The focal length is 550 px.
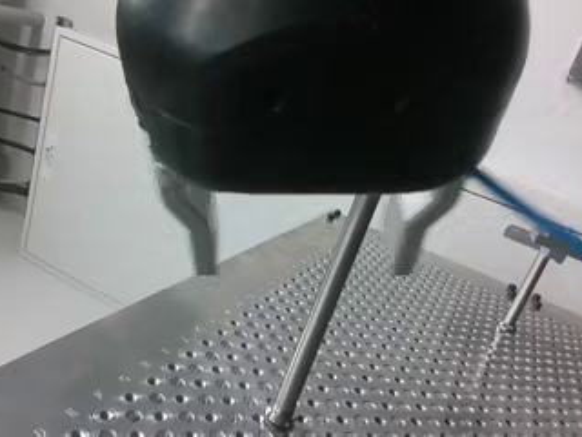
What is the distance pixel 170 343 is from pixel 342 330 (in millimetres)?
156

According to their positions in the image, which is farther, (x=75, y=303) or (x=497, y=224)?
(x=75, y=303)

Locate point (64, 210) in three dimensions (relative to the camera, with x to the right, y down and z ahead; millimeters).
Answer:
(-668, -24, 1605)

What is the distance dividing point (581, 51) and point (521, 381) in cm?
100.4

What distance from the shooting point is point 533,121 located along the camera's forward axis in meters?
1.307

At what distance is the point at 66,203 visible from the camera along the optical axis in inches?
62.89

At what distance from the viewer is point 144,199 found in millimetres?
1482

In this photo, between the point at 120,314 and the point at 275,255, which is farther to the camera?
the point at 275,255

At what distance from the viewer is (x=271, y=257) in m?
0.547

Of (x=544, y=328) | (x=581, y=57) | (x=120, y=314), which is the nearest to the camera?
(x=120, y=314)

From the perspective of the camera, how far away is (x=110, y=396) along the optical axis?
0.288 m

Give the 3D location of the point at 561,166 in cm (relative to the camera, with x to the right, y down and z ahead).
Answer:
(61.8, -11.8, 131.1)

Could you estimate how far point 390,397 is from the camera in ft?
1.243

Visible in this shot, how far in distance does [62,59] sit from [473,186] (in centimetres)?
111.4

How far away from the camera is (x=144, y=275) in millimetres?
1535

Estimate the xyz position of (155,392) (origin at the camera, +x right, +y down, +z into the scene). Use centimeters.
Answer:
(-7.6, 9.7, 30.4)

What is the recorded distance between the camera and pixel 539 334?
23.16 inches

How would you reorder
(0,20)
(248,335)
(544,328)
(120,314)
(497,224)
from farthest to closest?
1. (0,20)
2. (497,224)
3. (544,328)
4. (248,335)
5. (120,314)

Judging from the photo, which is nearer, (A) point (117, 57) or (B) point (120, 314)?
(B) point (120, 314)

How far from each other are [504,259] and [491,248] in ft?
0.106

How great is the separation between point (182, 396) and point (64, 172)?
4.660 feet

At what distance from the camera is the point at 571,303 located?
110.5 cm

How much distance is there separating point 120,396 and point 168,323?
0.086 metres
